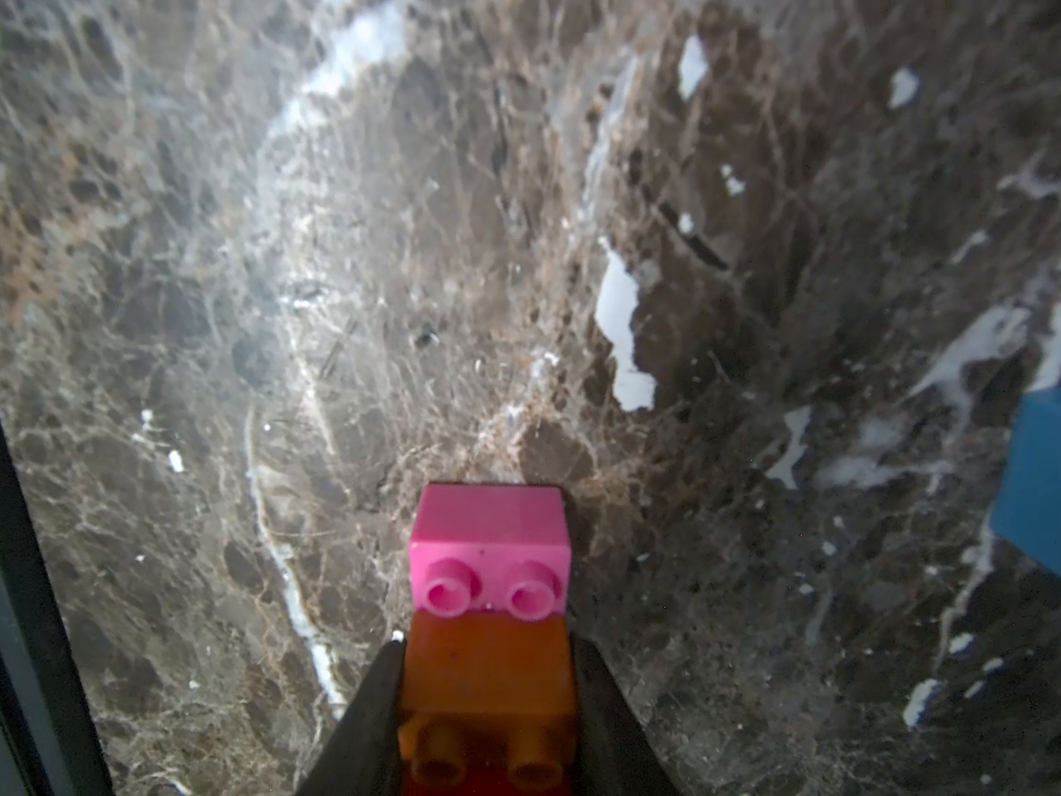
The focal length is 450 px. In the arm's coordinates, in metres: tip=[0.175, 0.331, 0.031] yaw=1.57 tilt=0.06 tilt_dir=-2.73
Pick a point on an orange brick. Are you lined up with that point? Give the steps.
Orange brick: at (484, 660)
Spot straight below the gripper: (482, 664)
Gap right in the image ≈ 0.000 m
Gap up in the image ≈ 0.013 m
Image right, in the arm's axes = (cos(yaw), sin(yaw)) = (cos(1.57), sin(1.57)) = (0.001, 1.000)
Image up, in the arm's axes = (-sin(yaw), cos(yaw)) = (-1.000, 0.001)
Move = gap right · image right + gap up · image up = 0.000 · (0.001, 1.000) + 0.013 · (-1.000, 0.001) = (-0.013, 0.000) m
New position = tip + move = (0.175, 0.331) + (-0.013, 0.000) = (0.162, 0.331) m
Length of the move = √((-0.013)² + 0.000²) = 0.013 m
Lined up (within 0.02 m)? 0.013 < 0.02, so yes
